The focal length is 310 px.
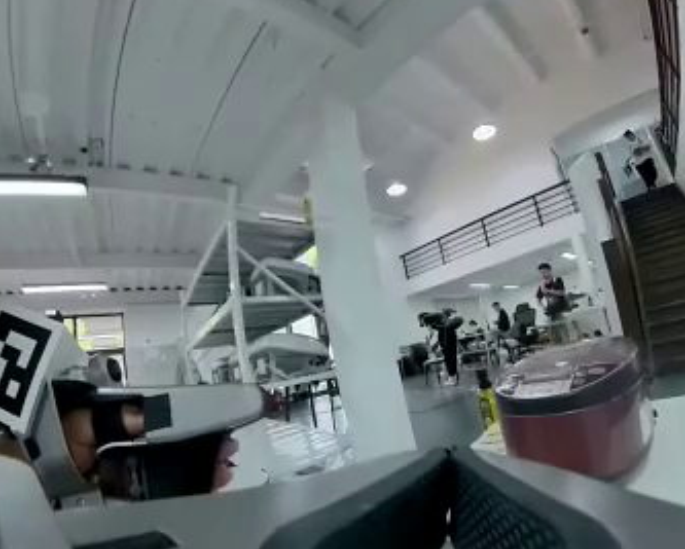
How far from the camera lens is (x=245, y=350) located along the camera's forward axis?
4.887 feet

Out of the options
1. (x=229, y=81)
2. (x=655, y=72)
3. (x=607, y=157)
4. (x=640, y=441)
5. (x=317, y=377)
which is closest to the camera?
(x=640, y=441)

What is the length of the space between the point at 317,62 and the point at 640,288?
397.5cm

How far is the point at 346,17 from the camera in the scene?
5.298 feet

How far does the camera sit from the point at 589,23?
13.144 feet

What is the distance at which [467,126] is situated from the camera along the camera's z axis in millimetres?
7537

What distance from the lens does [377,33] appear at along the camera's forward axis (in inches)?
60.96

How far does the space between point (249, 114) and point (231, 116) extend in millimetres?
140

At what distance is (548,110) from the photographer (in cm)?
590.8

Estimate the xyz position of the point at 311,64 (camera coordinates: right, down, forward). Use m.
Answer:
(-0.282, -1.381, 1.960)

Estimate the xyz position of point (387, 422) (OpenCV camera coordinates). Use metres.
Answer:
(0.198, 0.759, 1.498)

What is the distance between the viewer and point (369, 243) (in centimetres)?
177.5

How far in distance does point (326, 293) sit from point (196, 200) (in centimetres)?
205.1

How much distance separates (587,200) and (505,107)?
6.253 m

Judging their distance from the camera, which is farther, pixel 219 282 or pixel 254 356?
pixel 219 282

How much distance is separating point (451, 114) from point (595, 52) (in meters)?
3.800

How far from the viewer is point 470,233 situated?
755.9cm

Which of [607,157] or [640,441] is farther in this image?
[607,157]

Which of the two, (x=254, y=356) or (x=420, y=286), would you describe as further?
(x=420, y=286)

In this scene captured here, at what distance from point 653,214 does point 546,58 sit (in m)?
4.458

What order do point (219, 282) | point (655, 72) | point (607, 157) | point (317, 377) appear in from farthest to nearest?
1. point (607, 157)
2. point (655, 72)
3. point (219, 282)
4. point (317, 377)

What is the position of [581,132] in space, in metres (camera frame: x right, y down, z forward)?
(5.221, -3.521, 5.443)

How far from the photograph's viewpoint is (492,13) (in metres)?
4.430
